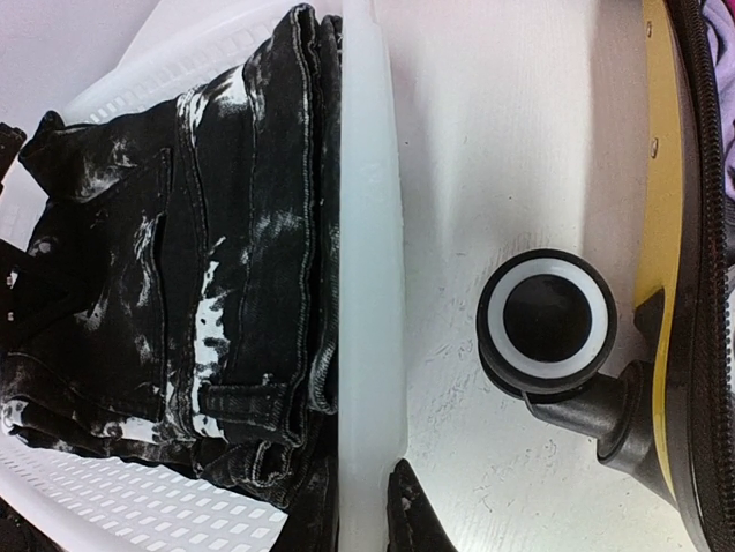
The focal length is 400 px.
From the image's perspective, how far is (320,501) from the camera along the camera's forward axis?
6.9 centimetres

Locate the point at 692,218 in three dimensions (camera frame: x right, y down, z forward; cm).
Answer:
(7.7, -1.3, 7.2)

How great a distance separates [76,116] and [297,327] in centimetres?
22.6

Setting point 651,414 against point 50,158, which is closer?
point 651,414

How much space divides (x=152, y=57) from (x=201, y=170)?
8.6cm

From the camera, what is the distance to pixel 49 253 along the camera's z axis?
0.20 metres

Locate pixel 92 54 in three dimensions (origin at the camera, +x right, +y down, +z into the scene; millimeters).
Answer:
(-398, -323, 421)

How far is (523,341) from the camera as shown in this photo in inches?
5.28

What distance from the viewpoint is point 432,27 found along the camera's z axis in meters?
0.25

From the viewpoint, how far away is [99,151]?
0.703 ft

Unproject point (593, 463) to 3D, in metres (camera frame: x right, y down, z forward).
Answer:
(0.106, 0.087, 0.151)

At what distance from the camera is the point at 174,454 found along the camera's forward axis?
164 millimetres

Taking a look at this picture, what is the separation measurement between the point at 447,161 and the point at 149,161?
7.14 inches

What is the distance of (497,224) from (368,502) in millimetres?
158

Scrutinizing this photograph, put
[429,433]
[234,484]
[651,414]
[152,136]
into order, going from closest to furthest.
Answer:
[651,414], [234,484], [429,433], [152,136]

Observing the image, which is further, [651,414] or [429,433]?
[429,433]

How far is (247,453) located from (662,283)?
0.523ft

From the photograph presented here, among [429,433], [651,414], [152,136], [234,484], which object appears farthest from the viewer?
[152,136]

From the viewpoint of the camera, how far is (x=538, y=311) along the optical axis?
0.449ft

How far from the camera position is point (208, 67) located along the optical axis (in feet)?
0.61

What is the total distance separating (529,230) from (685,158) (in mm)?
115

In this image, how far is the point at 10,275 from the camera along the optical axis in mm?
180
